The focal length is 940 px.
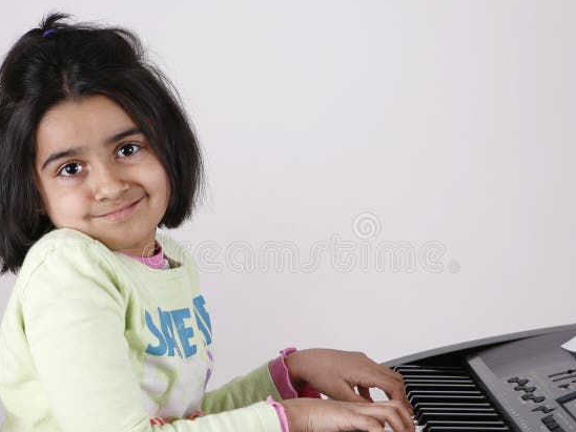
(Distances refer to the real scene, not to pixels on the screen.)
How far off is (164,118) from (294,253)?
106cm

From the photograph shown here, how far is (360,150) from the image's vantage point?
7.85 feet

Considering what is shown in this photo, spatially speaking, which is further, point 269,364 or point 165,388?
point 269,364

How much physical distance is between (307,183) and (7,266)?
107cm

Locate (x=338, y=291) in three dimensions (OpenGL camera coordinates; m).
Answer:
(0.13, -0.20, -2.45)

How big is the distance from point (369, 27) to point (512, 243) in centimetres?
67

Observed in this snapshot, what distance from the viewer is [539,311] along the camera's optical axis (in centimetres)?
247

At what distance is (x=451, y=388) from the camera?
137cm

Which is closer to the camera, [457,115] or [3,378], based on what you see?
[3,378]

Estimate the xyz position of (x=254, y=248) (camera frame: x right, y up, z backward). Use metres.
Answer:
(-0.08, -0.08, -2.39)

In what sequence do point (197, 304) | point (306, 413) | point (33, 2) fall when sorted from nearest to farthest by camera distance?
point (306, 413)
point (197, 304)
point (33, 2)

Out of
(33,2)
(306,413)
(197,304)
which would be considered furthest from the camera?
(33,2)

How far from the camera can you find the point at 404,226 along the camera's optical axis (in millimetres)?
2432

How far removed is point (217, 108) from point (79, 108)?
42.7 inches

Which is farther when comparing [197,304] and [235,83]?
[235,83]

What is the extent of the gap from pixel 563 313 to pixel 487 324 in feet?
0.66

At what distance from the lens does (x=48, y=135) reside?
1.29m

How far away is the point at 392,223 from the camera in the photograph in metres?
2.43

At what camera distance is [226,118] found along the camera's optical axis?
2367mm

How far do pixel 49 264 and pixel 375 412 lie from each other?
0.46 m

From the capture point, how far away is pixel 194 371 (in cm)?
136

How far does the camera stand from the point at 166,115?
4.59 feet

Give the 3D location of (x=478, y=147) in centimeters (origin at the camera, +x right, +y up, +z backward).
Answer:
(49, 17, -240)
